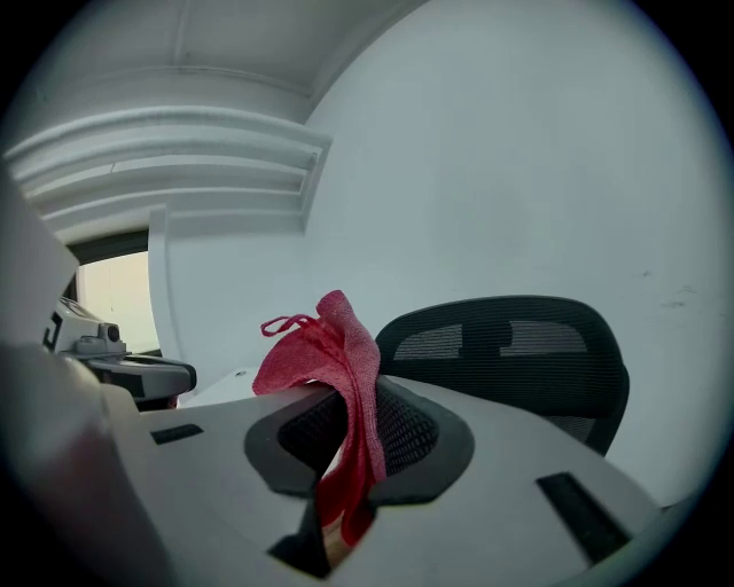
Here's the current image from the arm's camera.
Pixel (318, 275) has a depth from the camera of 1.14 metres.
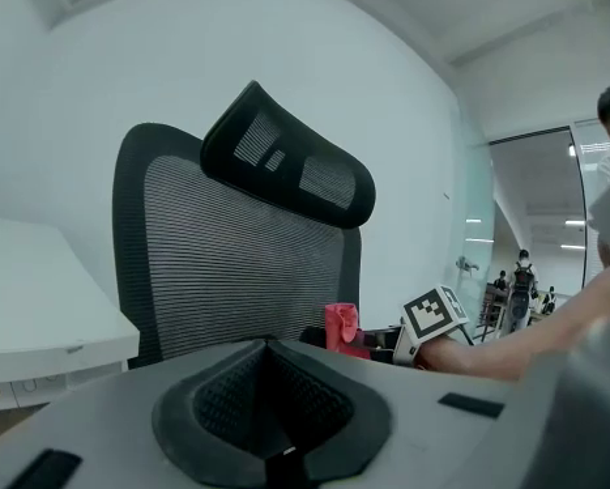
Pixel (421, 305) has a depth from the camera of 0.26 metres.
